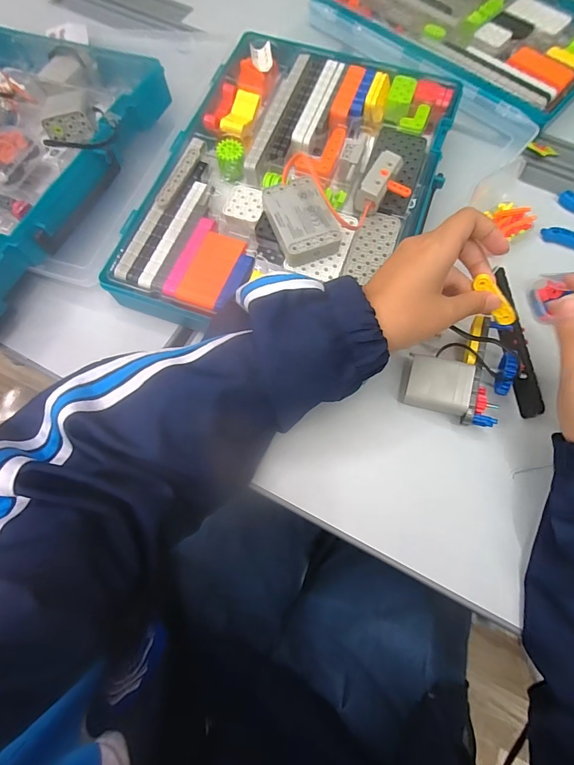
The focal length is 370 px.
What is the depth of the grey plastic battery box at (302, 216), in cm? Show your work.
Opposite edges: (287, 182), (321, 258)
True size: about 7.6 cm
Size in the image = sqrt((321 - 287)^2 + (258 - 182)^2) = 83 px
Distance = focal length * true size / size in the image = 370 * 7.6 / 83 = 33.9 cm
